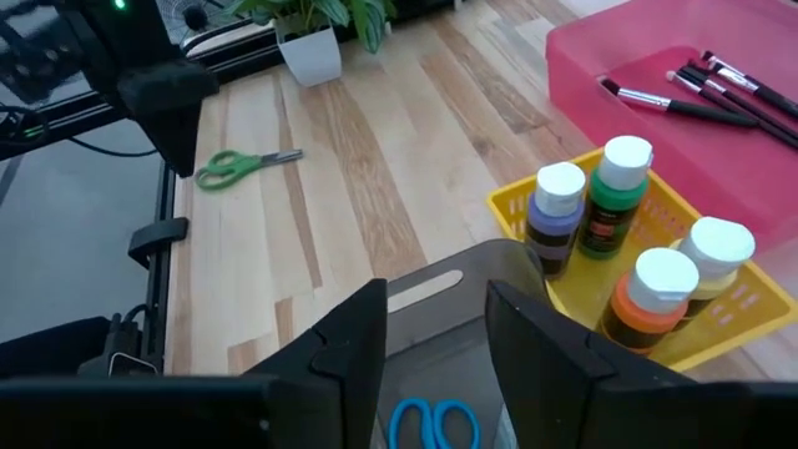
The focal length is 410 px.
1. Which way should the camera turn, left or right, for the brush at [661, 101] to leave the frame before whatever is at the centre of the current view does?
left
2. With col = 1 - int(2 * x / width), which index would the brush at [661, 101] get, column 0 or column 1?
column 0
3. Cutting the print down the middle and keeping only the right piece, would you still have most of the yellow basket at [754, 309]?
yes
